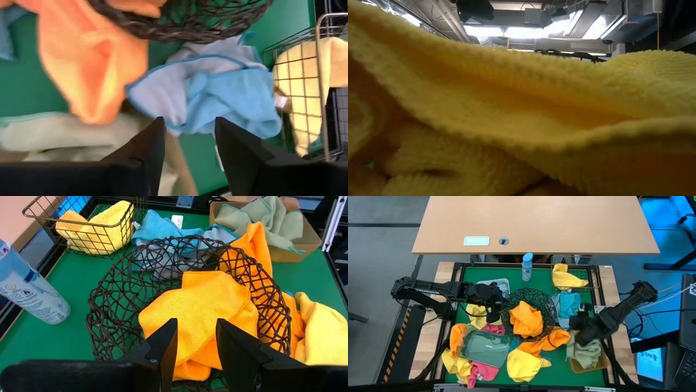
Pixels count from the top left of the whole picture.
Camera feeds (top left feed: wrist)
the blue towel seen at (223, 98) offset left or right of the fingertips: right: 7cm
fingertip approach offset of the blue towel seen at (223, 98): 17cm
